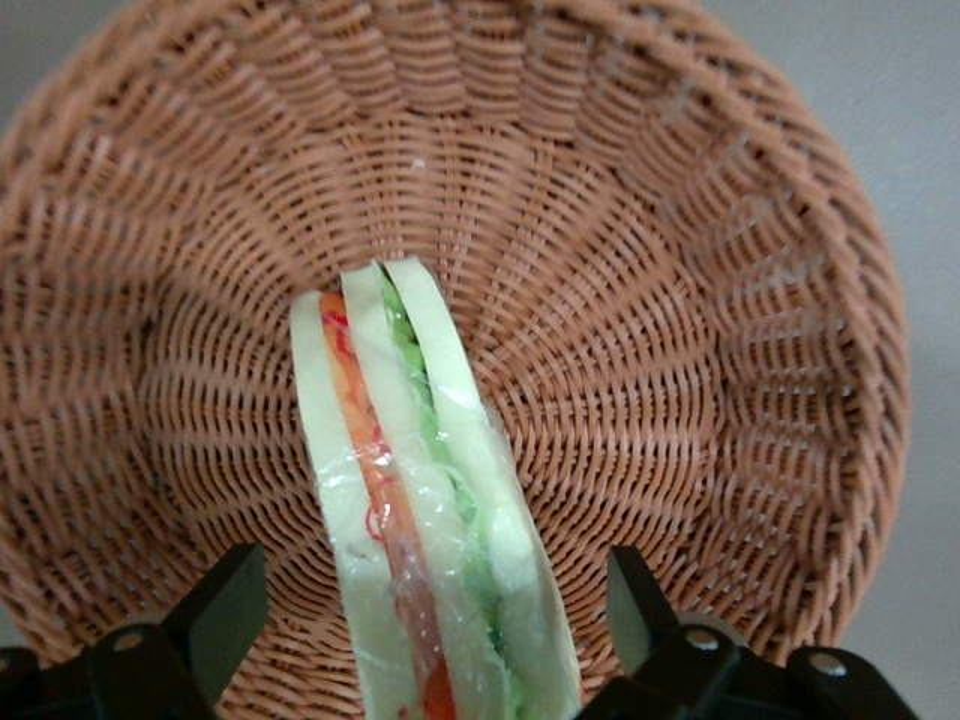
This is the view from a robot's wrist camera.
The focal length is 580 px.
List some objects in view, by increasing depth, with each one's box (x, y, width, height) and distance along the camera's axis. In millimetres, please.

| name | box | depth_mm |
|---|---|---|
| wrapped sandwich | [291, 260, 288, 460] | 138 |
| brown wicker basket | [0, 0, 909, 718] | 205 |

